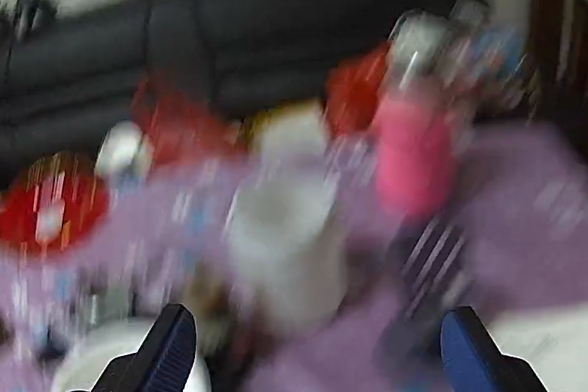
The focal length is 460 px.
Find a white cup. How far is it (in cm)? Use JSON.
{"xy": [284, 226], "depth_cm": 34.5}
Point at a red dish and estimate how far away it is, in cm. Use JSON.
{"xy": [58, 202], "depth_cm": 56.1}
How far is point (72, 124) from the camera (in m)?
1.26
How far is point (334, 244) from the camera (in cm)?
36.5
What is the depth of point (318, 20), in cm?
128.8
